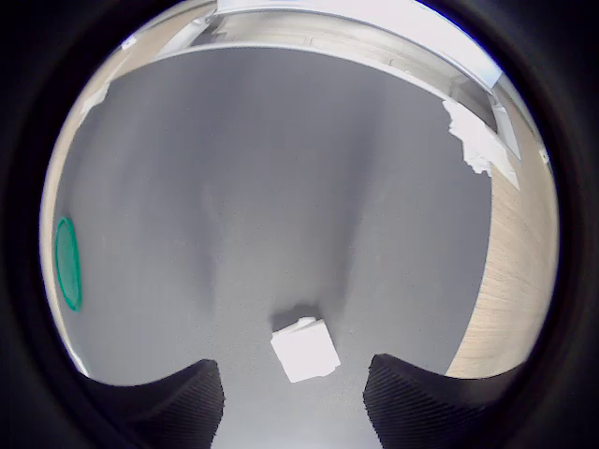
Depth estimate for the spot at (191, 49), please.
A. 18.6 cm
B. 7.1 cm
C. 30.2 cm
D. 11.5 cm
D
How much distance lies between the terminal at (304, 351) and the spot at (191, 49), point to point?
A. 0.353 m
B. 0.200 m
B
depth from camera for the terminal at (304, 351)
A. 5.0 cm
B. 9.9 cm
B
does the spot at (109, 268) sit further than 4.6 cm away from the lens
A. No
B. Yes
B
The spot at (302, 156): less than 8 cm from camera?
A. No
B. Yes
A
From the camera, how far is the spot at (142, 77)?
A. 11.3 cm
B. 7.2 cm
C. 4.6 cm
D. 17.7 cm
A
